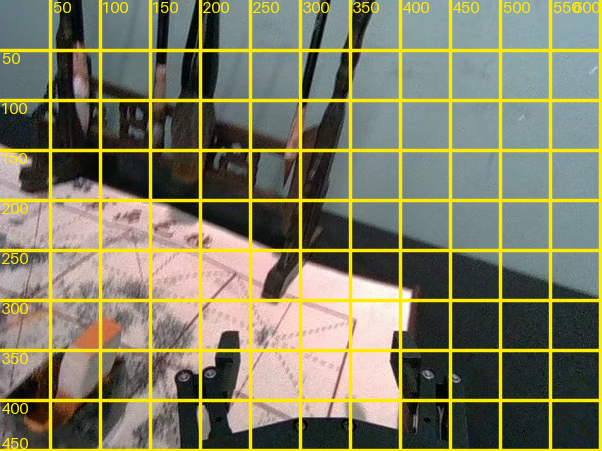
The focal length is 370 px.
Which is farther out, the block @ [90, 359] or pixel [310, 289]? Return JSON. {"estimate": "pixel [310, 289]"}
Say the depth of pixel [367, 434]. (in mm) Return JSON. {"estimate_mm": 97}
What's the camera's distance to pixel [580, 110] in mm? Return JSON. {"estimate_mm": 329}
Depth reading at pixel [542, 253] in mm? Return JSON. {"estimate_mm": 386}
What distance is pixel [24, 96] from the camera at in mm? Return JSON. {"estimate_mm": 494}
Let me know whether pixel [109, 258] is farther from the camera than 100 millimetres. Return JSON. {"estimate": true}
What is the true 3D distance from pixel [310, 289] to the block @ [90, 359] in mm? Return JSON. {"estimate_mm": 188}
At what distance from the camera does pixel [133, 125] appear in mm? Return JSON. {"estimate_mm": 326}
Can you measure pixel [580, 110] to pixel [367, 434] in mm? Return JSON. {"estimate_mm": 366}
